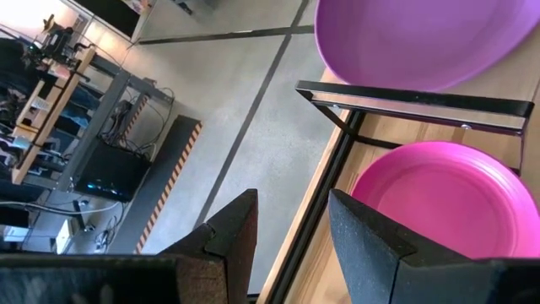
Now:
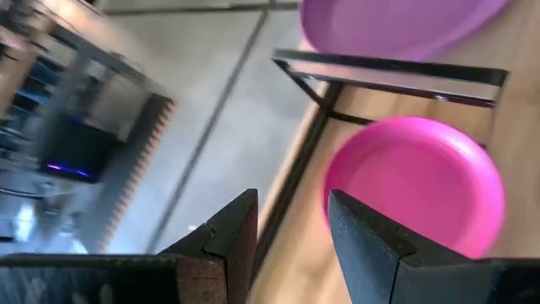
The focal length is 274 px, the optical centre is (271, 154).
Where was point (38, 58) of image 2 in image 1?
[81, 86]
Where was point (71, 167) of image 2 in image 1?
[105, 187]
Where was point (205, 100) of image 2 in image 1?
[231, 121]
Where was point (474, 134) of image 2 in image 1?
[504, 159]
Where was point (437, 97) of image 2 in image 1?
[463, 126]
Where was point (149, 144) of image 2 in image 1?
[179, 165]
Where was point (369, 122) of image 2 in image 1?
[395, 145]
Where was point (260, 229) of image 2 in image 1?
[286, 252]
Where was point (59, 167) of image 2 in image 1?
[94, 187]
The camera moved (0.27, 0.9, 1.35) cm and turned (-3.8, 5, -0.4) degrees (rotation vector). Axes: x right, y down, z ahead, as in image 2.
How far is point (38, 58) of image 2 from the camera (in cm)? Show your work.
In image 1: (81, 86)
Lens distortion: small
Without the rotation = (81, 86) rotated by (3.8, -5, 0.4) degrees = (39, 59)
Shift in x = 39 - 38 = 1 px, too small to triangulate
Estimated depth ≈ 222.7 cm
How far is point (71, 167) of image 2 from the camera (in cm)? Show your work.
In image 1: (105, 187)
Lens distortion: small
Without the rotation = (105, 187) rotated by (3.8, -5, 0.4) degrees = (71, 169)
Shift in y = 169 - 167 = 2 px, too small to triangulate
Estimated depth ≈ 235.0 cm
